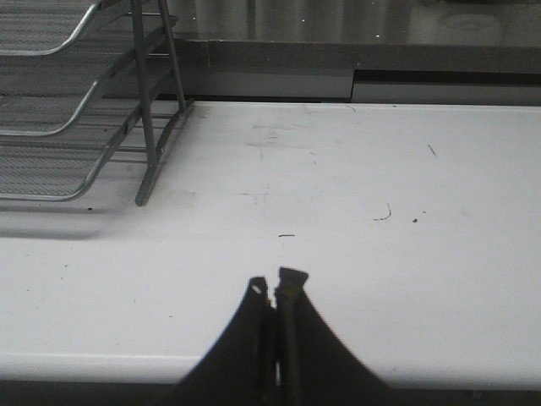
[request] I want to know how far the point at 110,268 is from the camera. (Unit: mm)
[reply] 350 mm
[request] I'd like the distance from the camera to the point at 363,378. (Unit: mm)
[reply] 67 mm
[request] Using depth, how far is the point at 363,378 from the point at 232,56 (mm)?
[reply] 619 mm
